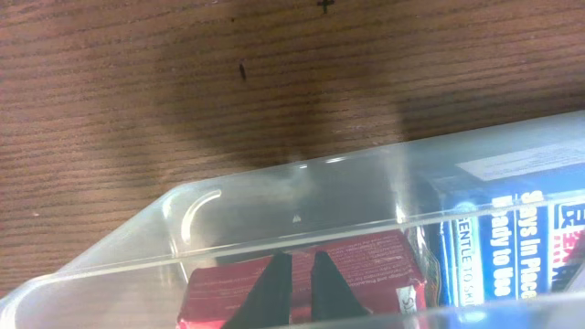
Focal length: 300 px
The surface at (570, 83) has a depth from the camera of 0.105 m.
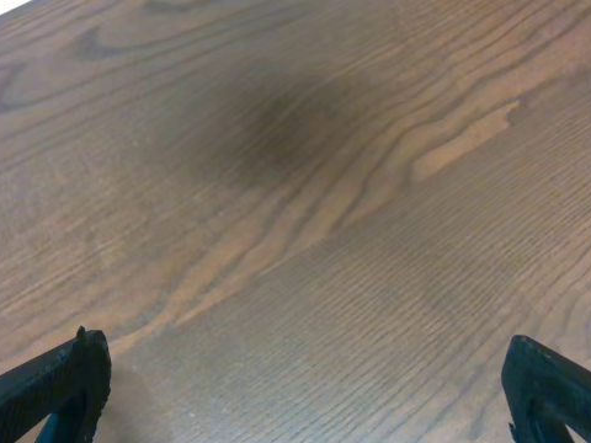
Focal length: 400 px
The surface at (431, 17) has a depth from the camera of 0.375 m.
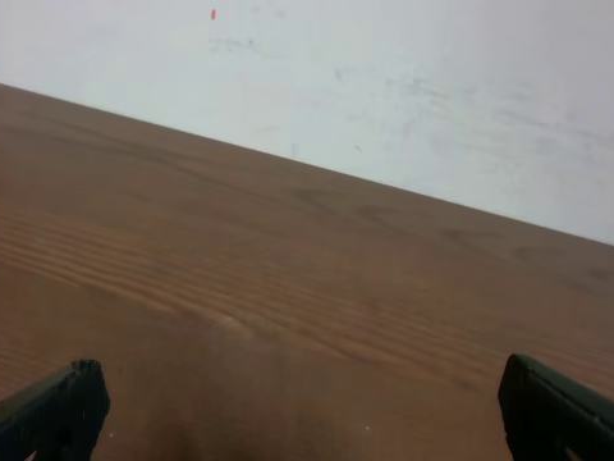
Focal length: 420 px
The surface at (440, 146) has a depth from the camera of 0.571 m.
